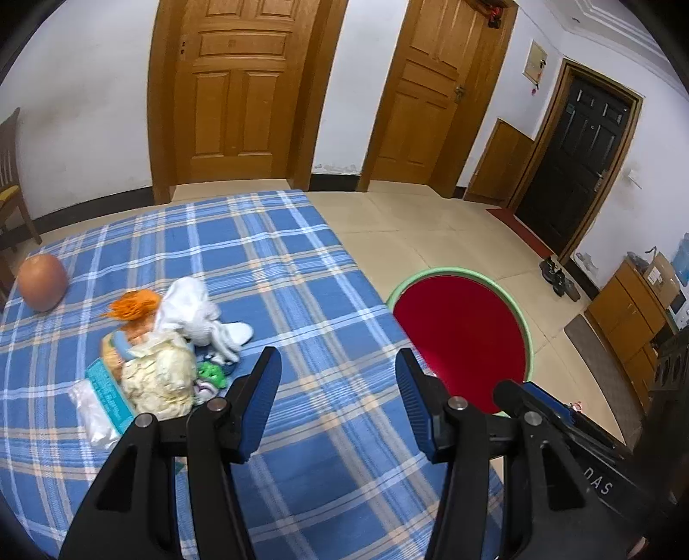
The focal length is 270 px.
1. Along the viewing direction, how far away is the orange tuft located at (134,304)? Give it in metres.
About 0.171 m from the camera.
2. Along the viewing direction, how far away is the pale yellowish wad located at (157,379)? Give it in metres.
About 0.136 m from the camera.
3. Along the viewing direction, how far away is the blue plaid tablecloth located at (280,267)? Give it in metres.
About 0.298 m from the camera.
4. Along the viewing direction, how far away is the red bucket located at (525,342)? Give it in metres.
About 0.330 m from the camera.
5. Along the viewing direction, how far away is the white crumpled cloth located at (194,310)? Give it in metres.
About 0.188 m from the camera.
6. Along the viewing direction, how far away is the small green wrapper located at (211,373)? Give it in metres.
About 0.180 m from the camera.
